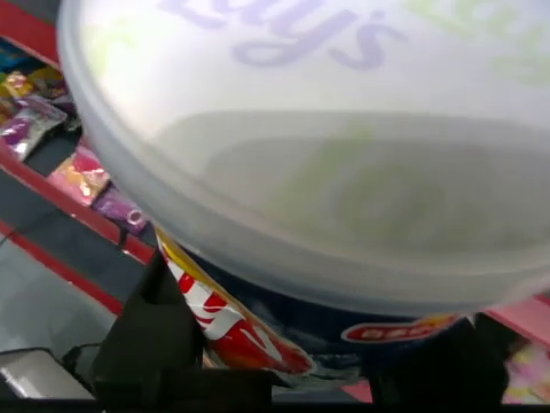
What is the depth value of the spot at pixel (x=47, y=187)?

74.5 centimetres

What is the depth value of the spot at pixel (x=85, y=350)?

96.5 centimetres

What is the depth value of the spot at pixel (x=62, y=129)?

79.9 centimetres

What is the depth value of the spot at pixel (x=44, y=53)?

38.5 centimetres

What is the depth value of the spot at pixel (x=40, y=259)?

105.3 centimetres

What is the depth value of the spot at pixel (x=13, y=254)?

106.8 centimetres

